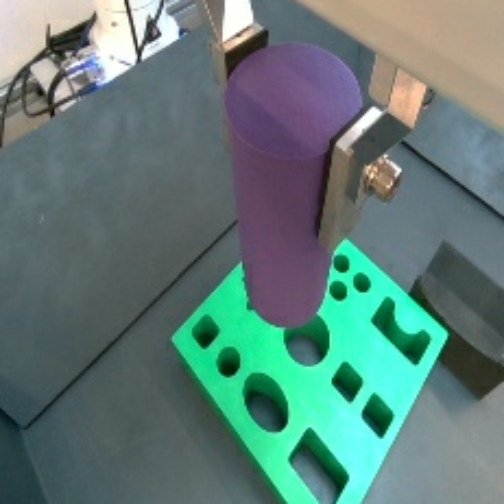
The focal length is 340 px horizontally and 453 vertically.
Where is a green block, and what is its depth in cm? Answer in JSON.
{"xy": [214, 345], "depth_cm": 39.0}
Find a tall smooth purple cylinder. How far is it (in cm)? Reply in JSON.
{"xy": [286, 197], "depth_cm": 12.0}
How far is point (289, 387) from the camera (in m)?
0.369
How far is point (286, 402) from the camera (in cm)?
36.6
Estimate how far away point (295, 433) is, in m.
0.348
